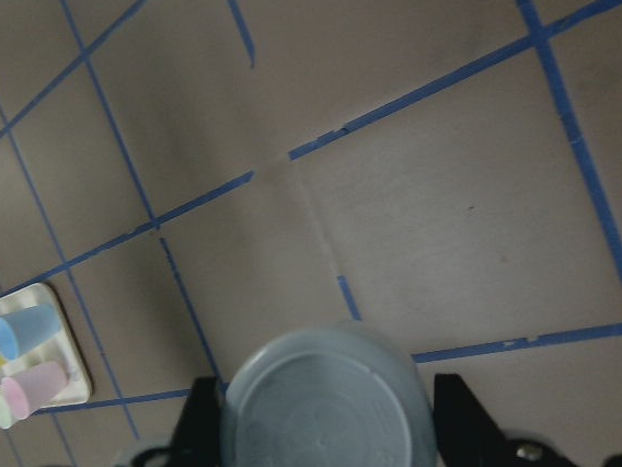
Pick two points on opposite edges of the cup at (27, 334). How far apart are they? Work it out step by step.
True size ≈ 6.5 cm
Opposite edges: (20, 311), (32, 348)
Apparent size = sqrt((32 - 20)^2 + (348 - 311)^2) = 39 px
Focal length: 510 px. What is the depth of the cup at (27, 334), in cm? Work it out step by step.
Distance = focal length * true size / apparent size = 510 * 6.5 / 39 = 85.0 cm
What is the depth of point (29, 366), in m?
0.961
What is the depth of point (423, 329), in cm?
50.0
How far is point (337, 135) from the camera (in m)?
0.497
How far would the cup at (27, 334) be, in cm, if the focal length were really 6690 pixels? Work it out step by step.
Distance = focal length * true size / apparent size = 6690 * 6.5 / 39 = 1115.0 cm
